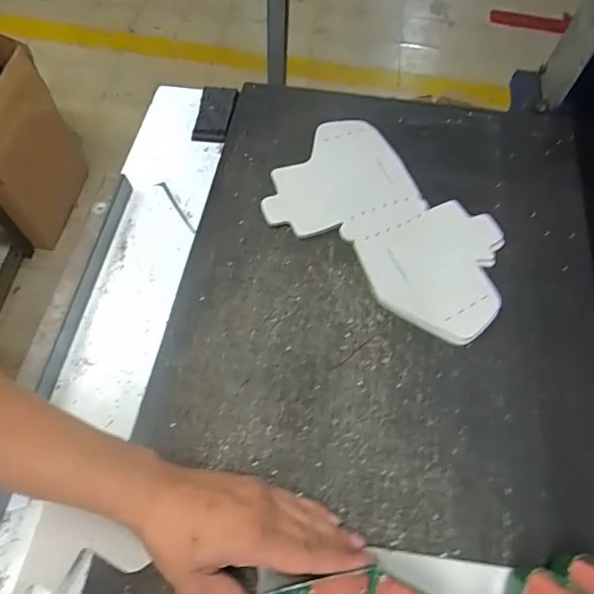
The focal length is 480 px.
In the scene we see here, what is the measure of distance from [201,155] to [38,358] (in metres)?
0.299

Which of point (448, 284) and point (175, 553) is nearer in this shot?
point (175, 553)

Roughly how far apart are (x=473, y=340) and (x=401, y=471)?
13.9cm

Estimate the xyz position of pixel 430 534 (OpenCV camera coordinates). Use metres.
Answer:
(0.105, 0.187, 0.380)

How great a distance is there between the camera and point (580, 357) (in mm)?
441

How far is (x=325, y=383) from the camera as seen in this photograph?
43.5 cm

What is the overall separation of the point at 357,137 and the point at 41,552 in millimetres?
500

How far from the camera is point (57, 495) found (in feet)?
1.045

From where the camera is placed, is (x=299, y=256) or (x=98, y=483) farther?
(x=299, y=256)

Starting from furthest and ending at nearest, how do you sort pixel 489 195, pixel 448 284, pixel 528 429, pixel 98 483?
1. pixel 489 195
2. pixel 448 284
3. pixel 528 429
4. pixel 98 483

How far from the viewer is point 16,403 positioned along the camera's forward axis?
30.8 centimetres

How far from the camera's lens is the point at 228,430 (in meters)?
0.416

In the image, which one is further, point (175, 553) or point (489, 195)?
point (489, 195)

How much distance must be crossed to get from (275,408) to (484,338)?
203mm

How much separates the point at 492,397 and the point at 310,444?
16.7cm

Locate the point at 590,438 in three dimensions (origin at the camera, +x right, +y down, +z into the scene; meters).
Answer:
(0.249, 0.120, 0.411)

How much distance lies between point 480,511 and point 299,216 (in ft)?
1.041

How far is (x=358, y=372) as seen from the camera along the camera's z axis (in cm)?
44.0

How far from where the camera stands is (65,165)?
1.669 metres

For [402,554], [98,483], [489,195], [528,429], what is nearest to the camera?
[98,483]

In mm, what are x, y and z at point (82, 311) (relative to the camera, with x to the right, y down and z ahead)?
(-218, 15, 494)

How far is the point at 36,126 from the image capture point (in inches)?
61.34

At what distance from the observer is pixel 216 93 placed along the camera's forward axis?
0.624 m
